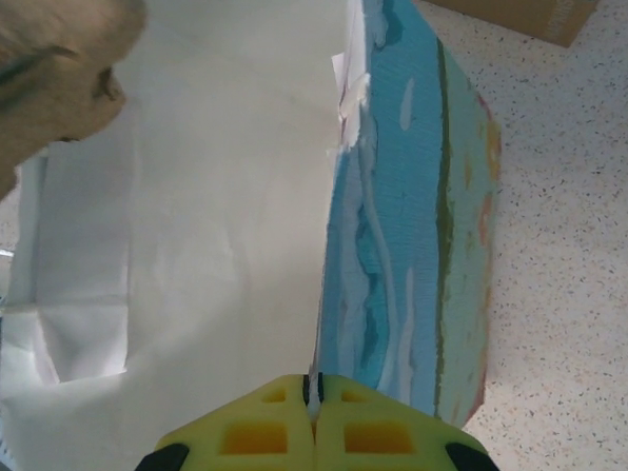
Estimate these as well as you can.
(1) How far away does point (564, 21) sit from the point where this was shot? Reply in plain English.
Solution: Point (564, 21) sits about 344 mm away.
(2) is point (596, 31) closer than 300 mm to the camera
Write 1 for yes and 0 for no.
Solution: 0
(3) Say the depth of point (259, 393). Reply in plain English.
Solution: Looks like 80 mm.
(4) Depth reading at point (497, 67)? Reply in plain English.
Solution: Close to 383 mm.
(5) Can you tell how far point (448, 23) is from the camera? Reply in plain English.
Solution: Around 403 mm.
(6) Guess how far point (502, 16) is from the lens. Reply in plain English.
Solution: I'd say 376 mm.
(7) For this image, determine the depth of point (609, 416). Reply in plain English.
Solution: Close to 313 mm.
